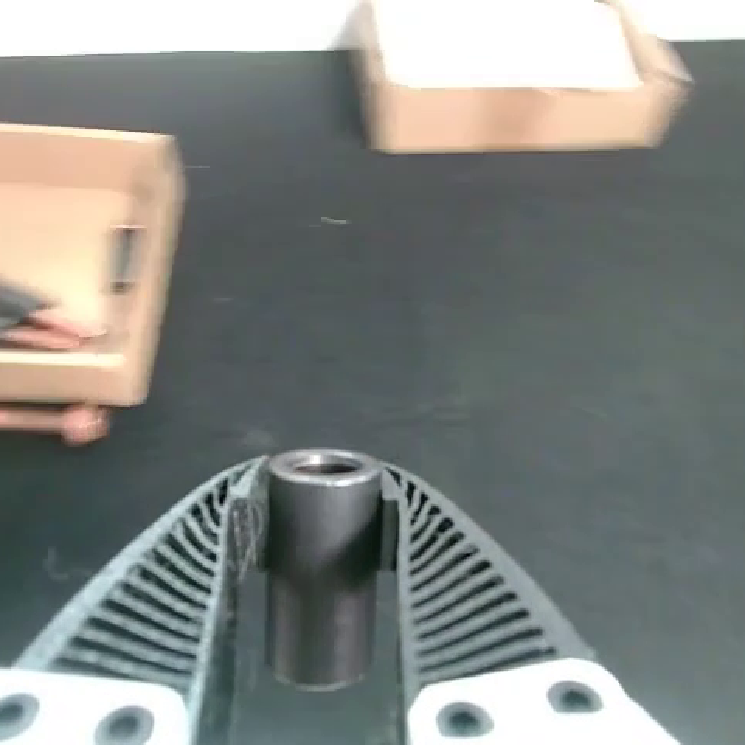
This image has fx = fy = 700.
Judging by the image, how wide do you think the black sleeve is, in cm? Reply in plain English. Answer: My estimate is 2.1 cm.
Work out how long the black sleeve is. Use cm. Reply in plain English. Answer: Around 4.2 cm, longest side.
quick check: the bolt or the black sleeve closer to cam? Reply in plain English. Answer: That's the black sleeve.
